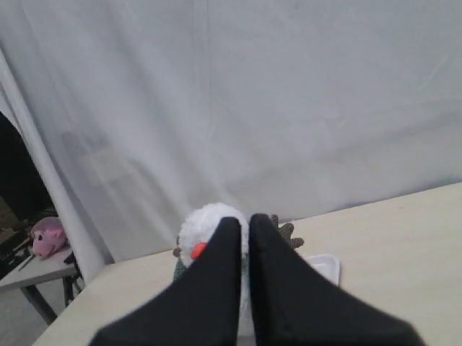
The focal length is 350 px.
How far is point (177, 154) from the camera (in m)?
0.789
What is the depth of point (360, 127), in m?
0.653
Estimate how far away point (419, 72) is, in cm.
58.7
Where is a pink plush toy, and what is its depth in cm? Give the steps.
Location: (48, 234)
Endpoints: (39, 221), (54, 252)
Span in the image = √((54 - 39)² + (252 - 221)²) = 34 px
Actual span ≈ 13.2 cm
Distance from the camera = focal length · actual span / span in the image = 350 · 13.2 / 34 = 135.9 cm
